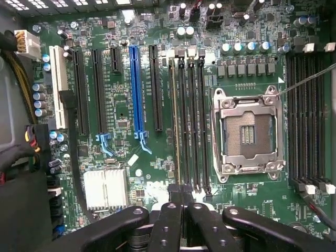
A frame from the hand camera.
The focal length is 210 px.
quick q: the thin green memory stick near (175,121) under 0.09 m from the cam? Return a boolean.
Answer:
false
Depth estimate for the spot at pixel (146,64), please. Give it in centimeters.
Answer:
about 22.4 cm
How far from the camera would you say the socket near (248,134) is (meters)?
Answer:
about 0.224 m
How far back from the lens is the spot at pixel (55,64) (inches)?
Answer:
about 8.4 in
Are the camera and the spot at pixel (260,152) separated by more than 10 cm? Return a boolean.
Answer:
true
